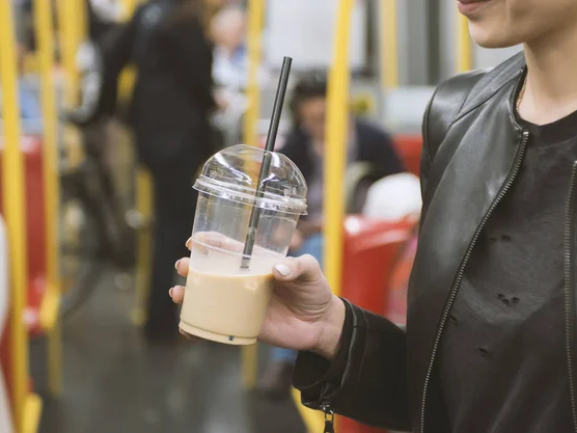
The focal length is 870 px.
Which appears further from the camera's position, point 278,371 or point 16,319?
point 278,371

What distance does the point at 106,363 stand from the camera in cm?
445

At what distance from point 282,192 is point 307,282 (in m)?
0.11

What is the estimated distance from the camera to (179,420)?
12.1 ft

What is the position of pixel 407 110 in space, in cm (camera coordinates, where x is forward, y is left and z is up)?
(496, -67, 60)

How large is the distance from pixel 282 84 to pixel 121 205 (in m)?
5.44

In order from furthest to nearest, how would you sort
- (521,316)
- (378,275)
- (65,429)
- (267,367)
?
(267,367) → (65,429) → (378,275) → (521,316)

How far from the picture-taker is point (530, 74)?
102cm

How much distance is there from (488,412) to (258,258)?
32cm

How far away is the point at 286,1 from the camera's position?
4.05 m

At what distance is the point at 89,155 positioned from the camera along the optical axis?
18.7ft

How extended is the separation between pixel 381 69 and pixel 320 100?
1.15 m

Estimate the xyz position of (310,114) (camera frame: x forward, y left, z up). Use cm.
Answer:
(389, -10, 45)

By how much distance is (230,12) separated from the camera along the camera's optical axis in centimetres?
716

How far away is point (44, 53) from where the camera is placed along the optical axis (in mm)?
4051

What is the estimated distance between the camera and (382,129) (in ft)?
12.8

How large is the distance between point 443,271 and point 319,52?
9.34 ft

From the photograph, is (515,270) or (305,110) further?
(305,110)

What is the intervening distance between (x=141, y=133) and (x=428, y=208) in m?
3.76

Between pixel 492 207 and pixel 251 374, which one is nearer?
pixel 492 207

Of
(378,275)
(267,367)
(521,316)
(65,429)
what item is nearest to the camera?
(521,316)

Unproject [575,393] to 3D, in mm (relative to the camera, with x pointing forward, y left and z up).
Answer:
(893, -293, -180)

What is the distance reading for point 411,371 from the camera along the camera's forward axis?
1124 mm
